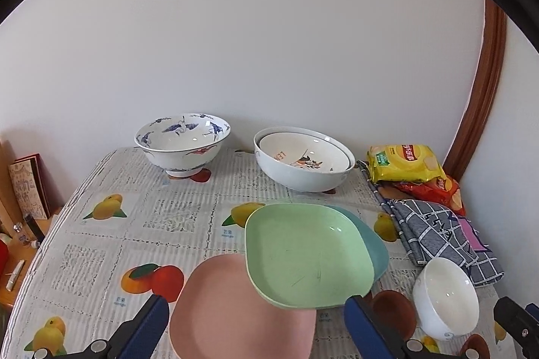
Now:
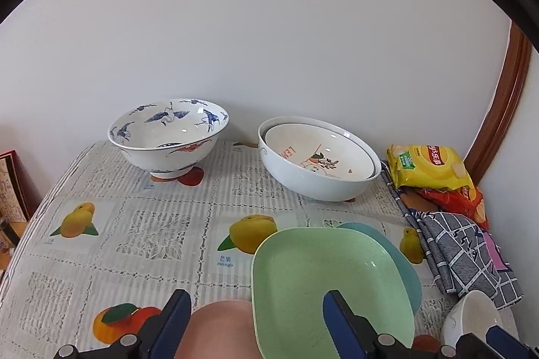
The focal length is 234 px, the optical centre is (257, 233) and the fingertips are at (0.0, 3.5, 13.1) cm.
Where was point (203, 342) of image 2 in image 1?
[208, 283]
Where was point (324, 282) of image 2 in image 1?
[301, 243]
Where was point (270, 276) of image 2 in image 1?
[260, 236]
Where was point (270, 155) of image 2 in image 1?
[263, 156]
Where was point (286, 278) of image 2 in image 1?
[271, 239]
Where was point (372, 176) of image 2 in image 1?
[347, 170]
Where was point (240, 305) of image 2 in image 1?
[237, 257]
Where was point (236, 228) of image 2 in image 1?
[236, 210]
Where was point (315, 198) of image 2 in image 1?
[300, 190]
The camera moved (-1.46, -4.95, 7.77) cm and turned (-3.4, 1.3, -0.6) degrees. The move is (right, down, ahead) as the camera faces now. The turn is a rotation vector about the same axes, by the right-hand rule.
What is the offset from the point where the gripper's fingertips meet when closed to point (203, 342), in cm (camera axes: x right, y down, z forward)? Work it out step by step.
In image 1: (208, 283)
Lens distortion: too large to triangulate
Depth by eye ≈ 17.9 cm
Right of the camera ≈ -4.6 cm
Down from the camera ≈ 9.2 cm
From the fingertips = (right, down, depth) - fingertips = (-4.6, 9.2, 17.9) - (0.0, 3.5, 13.1) = (-4.6, 5.7, 4.8) cm
Between the fingers? no
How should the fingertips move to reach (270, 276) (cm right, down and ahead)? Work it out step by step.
In image 1: (260, 236)
Lens distortion: small
Corrected for the turn = (260, 236) rotated by (3.4, -1.3, 0.6) degrees = (255, 222)
Shift in y = 222 - 276 = -54 px
Pixels from centre = 222 - 233 = -11 px
Depth = (focal length * move down - pixels from centre * move ahead) / shift = (234 * (-4.95) - (-11) * 7.77) / (-54) = (-1158.3 - (-85.47)) / (-54) = -1072.83 / (-54) = 19.9 cm
Right of the camera = (x - centre x) * depth / focal length = (270 - 257) * 19.9 / 234 = 1.1 cm
Down from the camera = (y - centre y) * depth / focal length = (276 - 233) * 19.9 / 234 = 3.7 cm
From the fingertips = (right, down, depth) - fingertips = (1.1, 3.7, 19.9) - (0.0, 3.5, 13.1) = (1.1, 0.2, 6.8) cm
Between the fingers? no
